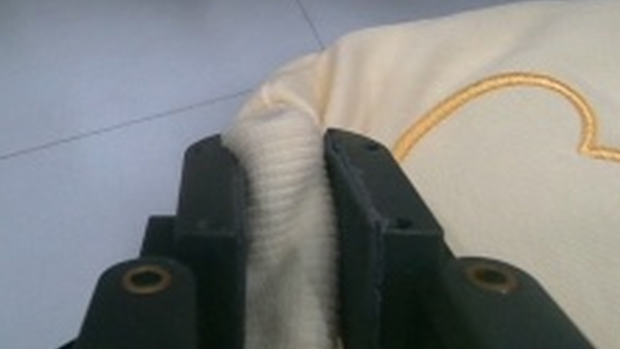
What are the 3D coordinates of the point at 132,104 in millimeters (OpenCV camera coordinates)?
(-46, -18, 153)

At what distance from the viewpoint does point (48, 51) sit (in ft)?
0.520

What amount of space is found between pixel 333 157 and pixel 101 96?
85mm

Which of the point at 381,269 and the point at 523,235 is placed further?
the point at 523,235

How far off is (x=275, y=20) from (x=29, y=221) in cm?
8.5

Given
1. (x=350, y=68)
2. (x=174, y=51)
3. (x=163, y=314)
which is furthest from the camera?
(x=174, y=51)

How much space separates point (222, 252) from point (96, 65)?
0.103 m

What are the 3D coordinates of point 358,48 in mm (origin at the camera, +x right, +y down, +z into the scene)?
(10, -28, 137)

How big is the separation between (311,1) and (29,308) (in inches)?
4.38

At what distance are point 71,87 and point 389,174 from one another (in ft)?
0.333

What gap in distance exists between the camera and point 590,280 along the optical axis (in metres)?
0.103

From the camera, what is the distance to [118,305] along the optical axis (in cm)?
6.3

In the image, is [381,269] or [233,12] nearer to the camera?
[381,269]

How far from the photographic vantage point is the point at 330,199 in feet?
0.303

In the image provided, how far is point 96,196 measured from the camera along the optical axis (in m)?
0.139

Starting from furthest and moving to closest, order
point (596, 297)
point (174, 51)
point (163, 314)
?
point (174, 51)
point (596, 297)
point (163, 314)

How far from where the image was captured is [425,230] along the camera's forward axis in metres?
0.075

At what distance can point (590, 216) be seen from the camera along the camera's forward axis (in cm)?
10.8

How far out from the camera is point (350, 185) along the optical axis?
0.086 metres

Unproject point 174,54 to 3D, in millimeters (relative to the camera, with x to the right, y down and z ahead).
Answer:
(-37, -33, 162)

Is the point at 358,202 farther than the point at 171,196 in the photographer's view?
No

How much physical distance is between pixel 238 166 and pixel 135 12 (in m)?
0.096

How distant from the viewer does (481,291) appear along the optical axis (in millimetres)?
69
